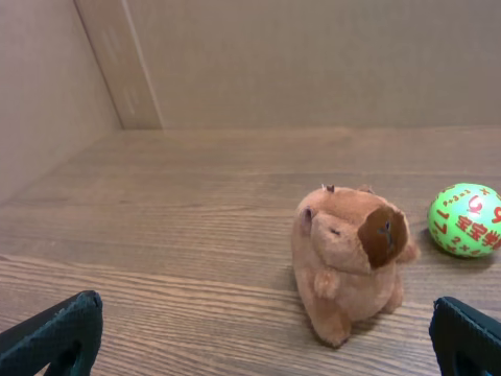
Is the brown plush animal under 2 inches wide?
Options: No | Yes

No

If the robot picked up the brown plush animal, which horizontal direction would it need to carry it to reach the green ball?
Options: left | right

right

